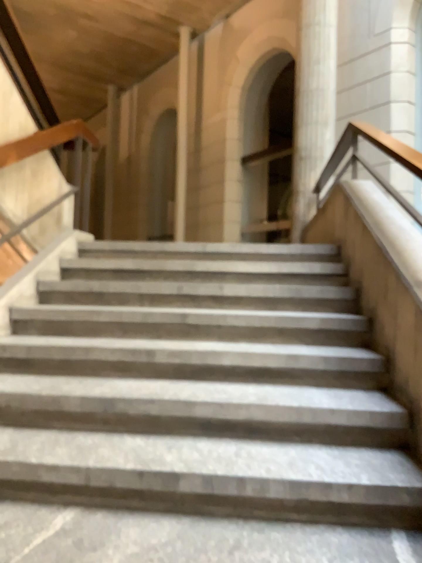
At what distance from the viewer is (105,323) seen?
8.55 ft

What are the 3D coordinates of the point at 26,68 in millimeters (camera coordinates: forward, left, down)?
(3275, 1260, -1419)

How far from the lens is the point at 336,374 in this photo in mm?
2191

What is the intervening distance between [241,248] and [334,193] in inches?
33.9

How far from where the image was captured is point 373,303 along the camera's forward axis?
7.77ft

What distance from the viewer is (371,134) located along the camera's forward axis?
2.69 meters

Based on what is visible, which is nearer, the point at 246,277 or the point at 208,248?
the point at 246,277

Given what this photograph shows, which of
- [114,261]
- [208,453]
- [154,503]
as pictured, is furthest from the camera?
[114,261]

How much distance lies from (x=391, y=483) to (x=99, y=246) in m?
2.85

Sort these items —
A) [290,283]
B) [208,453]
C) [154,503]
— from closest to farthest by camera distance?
[154,503] → [208,453] → [290,283]

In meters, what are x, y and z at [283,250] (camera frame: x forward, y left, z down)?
(3.54, -0.54, -0.18)

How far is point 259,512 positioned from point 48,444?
789mm

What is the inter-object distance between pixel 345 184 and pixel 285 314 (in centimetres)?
148

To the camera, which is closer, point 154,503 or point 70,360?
point 154,503

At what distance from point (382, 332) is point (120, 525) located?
135 centimetres

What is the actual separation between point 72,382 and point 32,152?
1.59 meters

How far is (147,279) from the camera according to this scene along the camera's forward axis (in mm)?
3111

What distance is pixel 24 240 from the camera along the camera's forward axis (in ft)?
10.9

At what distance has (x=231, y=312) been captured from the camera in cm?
259

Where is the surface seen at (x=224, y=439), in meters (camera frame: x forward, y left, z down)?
(1.82, -0.05, 0.63)

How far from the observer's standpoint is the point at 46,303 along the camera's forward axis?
2848mm

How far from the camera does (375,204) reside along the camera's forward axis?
284cm

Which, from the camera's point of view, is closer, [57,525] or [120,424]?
[57,525]
